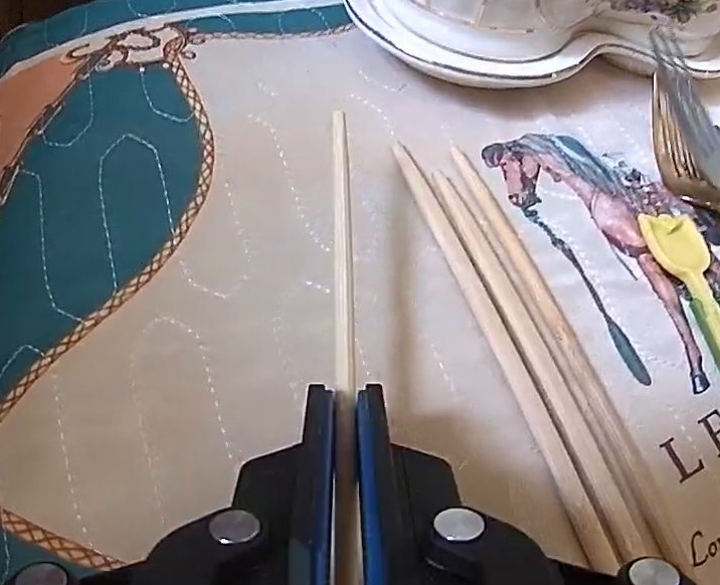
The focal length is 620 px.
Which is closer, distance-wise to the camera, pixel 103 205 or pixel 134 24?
pixel 103 205

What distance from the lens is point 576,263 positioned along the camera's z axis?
18.0cm

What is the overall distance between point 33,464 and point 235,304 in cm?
6.7

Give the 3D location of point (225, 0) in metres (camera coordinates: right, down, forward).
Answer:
(-0.055, -0.121, 0.232)

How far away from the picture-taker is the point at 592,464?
0.472 ft

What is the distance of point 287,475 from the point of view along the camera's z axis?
92 millimetres

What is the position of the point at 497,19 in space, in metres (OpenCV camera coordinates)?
(0.046, -0.089, 0.186)

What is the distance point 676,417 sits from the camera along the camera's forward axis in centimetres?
15.4

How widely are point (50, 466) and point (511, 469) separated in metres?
0.109

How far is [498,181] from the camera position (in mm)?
196

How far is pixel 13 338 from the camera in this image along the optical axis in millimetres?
144

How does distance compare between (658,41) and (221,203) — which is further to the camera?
(658,41)

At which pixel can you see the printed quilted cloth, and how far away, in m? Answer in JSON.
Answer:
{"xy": [167, 241], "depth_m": 0.167}

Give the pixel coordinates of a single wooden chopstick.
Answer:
(343,241)

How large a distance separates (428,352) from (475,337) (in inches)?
0.55

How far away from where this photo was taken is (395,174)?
0.628ft

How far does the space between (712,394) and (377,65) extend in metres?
0.162

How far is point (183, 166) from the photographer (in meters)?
0.182

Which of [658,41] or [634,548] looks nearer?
[634,548]
